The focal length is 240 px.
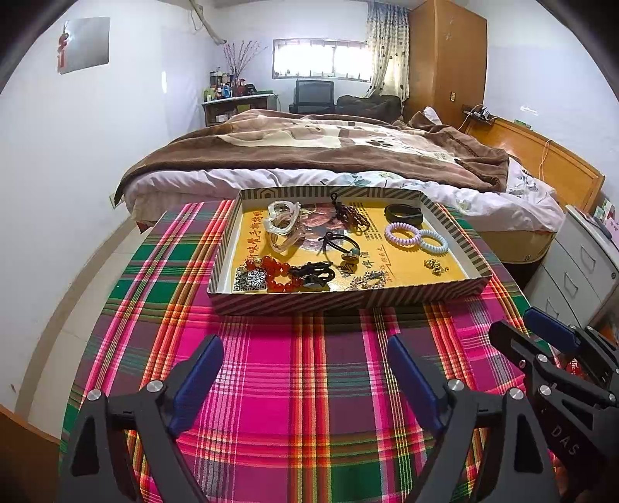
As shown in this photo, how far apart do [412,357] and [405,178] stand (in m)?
0.73

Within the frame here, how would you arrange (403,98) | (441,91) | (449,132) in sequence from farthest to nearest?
(403,98) > (441,91) > (449,132)

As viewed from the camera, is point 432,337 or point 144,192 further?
point 144,192

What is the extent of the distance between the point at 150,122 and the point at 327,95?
1849mm

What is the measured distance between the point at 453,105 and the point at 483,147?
33.47 inches

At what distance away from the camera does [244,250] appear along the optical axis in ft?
0.99

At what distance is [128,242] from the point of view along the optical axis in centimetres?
117.3

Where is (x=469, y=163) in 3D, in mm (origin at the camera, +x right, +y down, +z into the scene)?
(830, -547, 913)

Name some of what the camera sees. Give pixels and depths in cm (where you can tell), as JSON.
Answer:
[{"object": "brown blanket", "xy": [329, 151], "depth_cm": 80.0}, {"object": "blue coil band", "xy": [434, 243]}, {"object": "red bead bracelet", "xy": [277, 271]}, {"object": "plaid tablecloth", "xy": [309, 387], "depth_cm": 17.9}, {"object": "purple coil band", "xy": [402, 233]}, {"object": "striped cardboard tray", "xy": [348, 300], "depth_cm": 22.1}]

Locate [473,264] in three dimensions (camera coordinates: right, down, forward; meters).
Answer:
(0.226, -0.008, 0.264)

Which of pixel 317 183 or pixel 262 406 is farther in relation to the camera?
pixel 317 183

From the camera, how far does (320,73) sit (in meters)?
2.04

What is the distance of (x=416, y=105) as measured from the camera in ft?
5.91

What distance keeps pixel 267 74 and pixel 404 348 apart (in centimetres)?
303.2

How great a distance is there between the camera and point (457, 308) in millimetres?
236

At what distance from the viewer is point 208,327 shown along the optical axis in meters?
0.22

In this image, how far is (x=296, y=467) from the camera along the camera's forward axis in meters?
0.13

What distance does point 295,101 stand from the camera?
7.117 ft
